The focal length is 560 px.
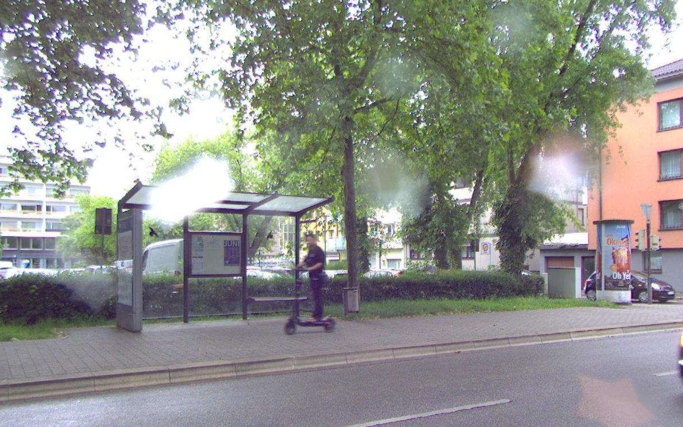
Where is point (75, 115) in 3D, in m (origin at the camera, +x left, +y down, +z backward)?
(6.66, -2.36, -13.60)

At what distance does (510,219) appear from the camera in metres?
22.0

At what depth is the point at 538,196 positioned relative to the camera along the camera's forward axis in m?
21.1

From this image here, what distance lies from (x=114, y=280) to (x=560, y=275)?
651 inches

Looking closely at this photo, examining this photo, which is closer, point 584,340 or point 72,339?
point 72,339

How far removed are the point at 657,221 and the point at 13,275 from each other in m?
34.2

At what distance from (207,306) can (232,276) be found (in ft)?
3.50

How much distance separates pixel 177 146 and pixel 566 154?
96.6ft

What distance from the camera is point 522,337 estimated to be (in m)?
11.8

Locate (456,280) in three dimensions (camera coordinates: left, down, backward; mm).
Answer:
(-4014, 2287, -20079)

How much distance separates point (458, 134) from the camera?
693 inches

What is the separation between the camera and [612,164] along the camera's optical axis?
3640cm

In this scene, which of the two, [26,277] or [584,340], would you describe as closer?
[584,340]

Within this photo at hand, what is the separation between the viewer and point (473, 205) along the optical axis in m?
29.7

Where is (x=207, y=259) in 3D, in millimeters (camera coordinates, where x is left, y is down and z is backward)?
(3160, 1046, -12873)

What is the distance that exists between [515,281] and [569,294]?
2.25 m

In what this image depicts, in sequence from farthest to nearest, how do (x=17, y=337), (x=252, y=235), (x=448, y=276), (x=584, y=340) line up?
(x=252, y=235)
(x=448, y=276)
(x=584, y=340)
(x=17, y=337)

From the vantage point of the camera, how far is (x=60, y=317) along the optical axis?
11.5 metres

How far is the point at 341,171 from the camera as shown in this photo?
15788mm

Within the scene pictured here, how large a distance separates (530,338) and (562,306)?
5.59m

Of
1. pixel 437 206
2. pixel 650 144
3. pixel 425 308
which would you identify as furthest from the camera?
pixel 650 144

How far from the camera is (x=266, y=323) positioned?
37.7 feet
